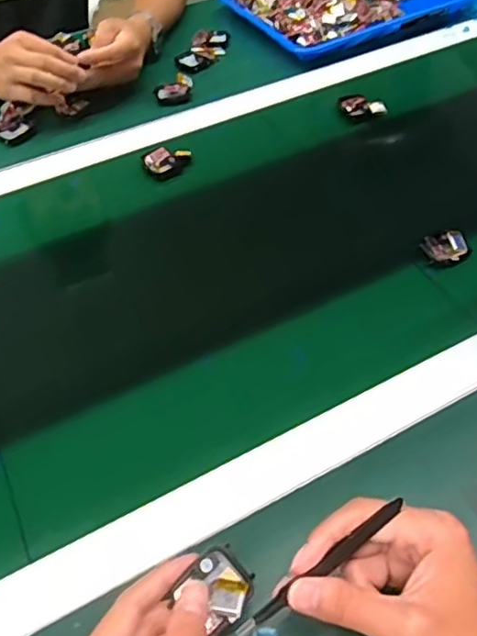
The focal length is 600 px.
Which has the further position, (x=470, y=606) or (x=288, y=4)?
(x=288, y=4)

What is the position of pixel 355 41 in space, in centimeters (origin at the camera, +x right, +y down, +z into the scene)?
(16.4, -38.9, 82.5)

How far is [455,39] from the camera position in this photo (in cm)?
87.6

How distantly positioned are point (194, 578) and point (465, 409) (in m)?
0.247

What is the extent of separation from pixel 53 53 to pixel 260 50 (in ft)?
0.968

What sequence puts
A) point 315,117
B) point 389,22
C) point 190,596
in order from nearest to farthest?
point 190,596 < point 315,117 < point 389,22

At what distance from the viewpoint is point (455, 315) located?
21.55 inches

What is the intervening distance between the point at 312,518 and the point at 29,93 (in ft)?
1.855

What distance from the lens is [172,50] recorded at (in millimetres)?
839

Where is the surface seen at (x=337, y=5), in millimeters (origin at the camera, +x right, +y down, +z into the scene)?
(145, -462, 860)

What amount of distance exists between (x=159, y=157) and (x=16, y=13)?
42.3 centimetres

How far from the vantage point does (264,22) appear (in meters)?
0.851

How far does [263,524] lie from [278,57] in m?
0.629

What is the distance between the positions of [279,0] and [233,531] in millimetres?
785

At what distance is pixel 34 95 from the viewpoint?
2.288 ft

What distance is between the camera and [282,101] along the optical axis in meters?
0.754

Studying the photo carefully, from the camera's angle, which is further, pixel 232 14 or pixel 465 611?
pixel 232 14

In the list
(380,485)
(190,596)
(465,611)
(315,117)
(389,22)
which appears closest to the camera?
(465,611)

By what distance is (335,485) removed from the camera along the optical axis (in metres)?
0.449

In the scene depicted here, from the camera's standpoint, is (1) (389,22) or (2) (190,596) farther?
(1) (389,22)

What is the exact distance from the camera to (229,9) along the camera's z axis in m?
0.880

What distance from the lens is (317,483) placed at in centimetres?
44.9

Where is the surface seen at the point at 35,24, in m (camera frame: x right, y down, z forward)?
(-0.315, -0.456, 0.894)
